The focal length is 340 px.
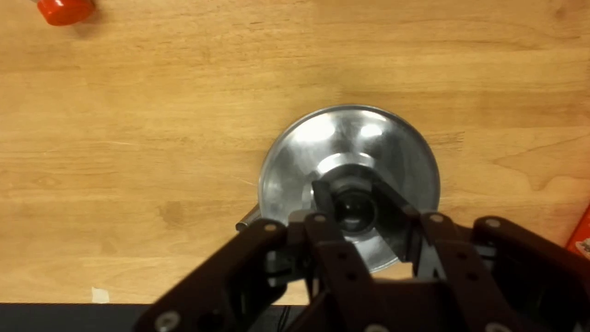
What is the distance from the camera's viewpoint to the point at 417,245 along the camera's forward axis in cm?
12.3

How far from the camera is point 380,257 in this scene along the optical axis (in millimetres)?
186

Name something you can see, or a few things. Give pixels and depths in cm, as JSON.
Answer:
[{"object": "lid", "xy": [350, 124], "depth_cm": 16.9}]

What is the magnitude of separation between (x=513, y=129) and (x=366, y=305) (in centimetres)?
35.6

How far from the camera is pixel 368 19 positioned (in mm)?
331

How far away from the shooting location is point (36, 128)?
0.388m

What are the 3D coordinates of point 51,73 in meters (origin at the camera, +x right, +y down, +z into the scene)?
(-0.265, -0.103, 0.367)

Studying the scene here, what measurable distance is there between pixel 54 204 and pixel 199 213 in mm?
181

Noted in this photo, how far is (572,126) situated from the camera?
349 millimetres

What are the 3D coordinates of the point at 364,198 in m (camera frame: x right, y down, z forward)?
(0.033, 0.015, 0.162)

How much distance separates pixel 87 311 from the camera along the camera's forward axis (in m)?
0.605

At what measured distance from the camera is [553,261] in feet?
0.333

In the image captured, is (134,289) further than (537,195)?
Yes

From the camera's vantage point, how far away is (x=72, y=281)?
17.72 inches

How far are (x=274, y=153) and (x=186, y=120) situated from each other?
0.228 metres

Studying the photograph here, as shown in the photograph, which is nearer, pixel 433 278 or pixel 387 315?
pixel 387 315

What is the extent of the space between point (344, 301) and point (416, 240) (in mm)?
57

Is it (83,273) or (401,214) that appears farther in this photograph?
(83,273)
